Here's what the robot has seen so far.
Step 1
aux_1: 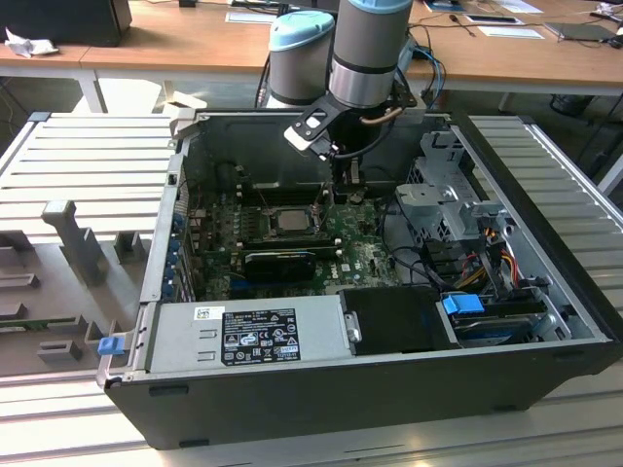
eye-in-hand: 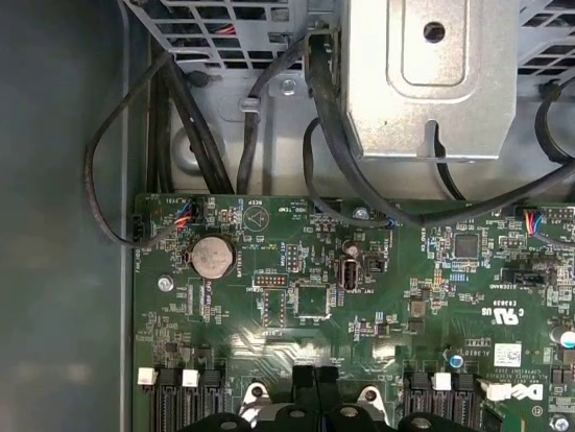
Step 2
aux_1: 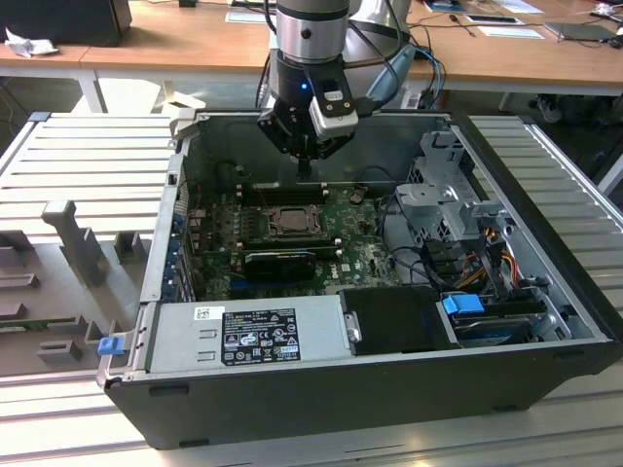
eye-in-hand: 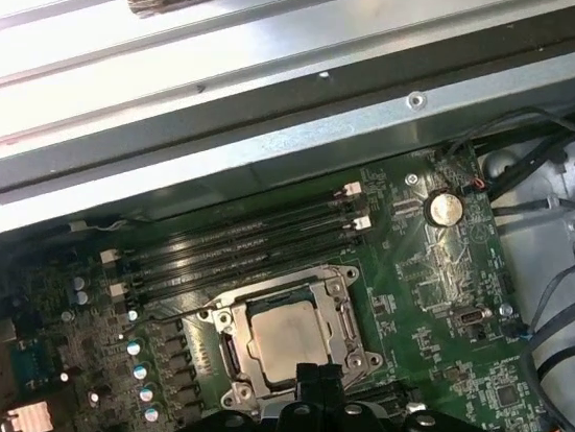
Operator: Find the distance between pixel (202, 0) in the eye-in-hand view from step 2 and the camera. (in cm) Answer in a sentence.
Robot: It's 28.7 centimetres away.
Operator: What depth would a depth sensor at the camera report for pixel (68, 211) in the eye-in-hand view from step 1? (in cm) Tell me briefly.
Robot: Somewhere near 15.1 centimetres.
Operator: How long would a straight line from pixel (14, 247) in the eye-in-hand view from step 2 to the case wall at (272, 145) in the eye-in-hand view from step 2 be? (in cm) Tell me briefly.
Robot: Close to 16.5 centimetres.
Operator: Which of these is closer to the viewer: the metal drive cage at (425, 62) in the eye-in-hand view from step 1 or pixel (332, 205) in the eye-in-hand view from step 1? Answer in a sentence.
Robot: The closer one is the metal drive cage at (425, 62) in the eye-in-hand view from step 1.
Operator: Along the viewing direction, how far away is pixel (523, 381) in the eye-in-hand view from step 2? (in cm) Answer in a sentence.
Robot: That's 25.4 centimetres.
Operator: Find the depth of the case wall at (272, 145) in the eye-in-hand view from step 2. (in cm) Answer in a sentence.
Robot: It's 10.9 centimetres away.
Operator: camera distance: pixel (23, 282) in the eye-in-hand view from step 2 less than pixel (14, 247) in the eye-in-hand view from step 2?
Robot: No
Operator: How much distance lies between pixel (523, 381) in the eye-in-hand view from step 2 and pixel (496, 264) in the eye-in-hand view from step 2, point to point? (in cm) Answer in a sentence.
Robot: I get 7.5 centimetres.
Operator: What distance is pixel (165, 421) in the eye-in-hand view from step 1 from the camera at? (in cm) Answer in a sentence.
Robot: It's about 20.2 centimetres away.
